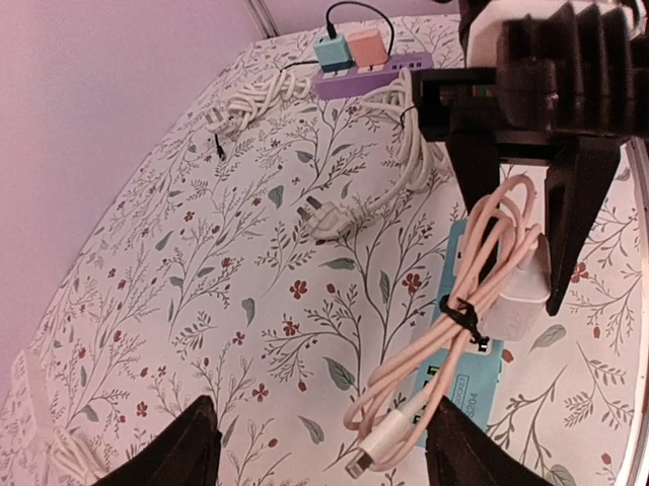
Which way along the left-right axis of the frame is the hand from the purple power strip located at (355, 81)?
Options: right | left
left
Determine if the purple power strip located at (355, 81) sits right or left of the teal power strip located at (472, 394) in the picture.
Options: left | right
left
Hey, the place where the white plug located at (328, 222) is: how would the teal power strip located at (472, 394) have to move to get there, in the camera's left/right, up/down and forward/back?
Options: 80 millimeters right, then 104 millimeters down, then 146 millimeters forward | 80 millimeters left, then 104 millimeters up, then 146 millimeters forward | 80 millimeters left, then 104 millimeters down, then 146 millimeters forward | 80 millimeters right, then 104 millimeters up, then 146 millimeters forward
80 millimeters left, then 104 millimeters up, then 146 millimeters forward
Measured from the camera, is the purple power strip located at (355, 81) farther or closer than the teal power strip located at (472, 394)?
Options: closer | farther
farther
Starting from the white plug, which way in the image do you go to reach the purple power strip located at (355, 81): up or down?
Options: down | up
up
